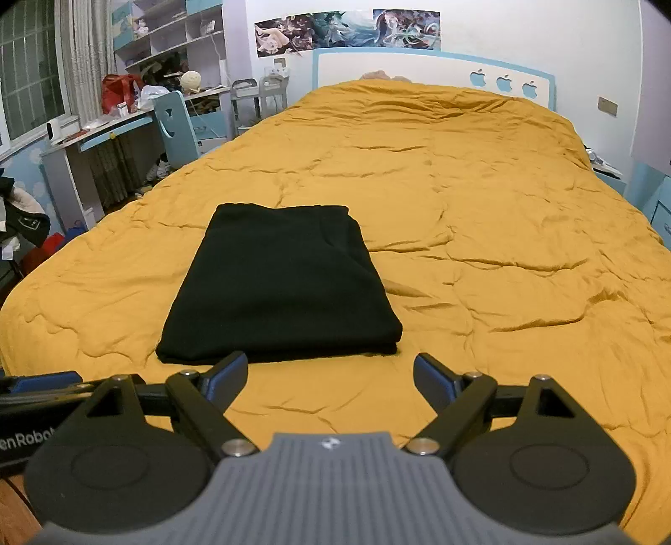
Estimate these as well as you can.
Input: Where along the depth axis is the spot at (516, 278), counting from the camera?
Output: The spot at (516, 278) sits about 42.6 cm away.
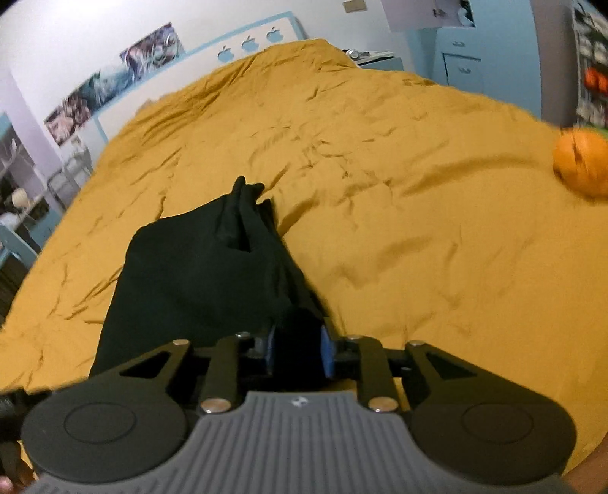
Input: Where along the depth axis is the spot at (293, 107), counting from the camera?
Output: The spot at (293, 107) sits about 74.1 cm away.
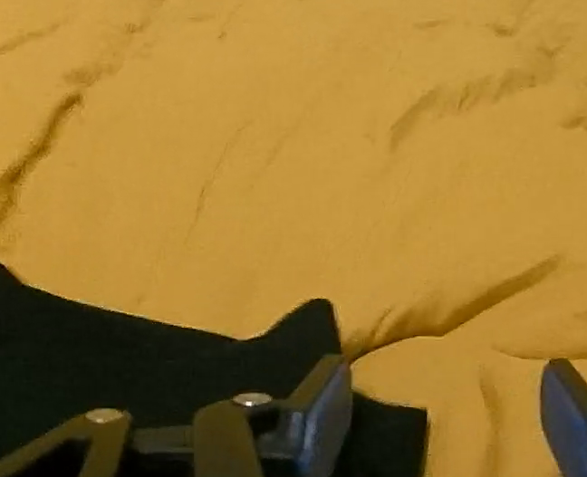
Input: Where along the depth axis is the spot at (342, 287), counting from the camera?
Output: The spot at (342, 287) sits about 26.1 cm away.
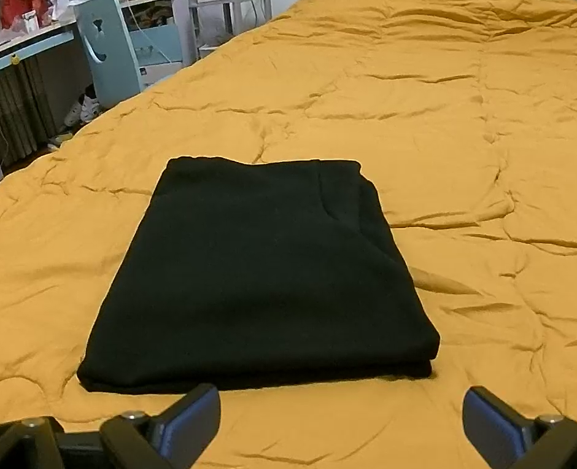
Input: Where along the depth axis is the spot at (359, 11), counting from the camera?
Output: The spot at (359, 11) sits about 145.8 cm away.
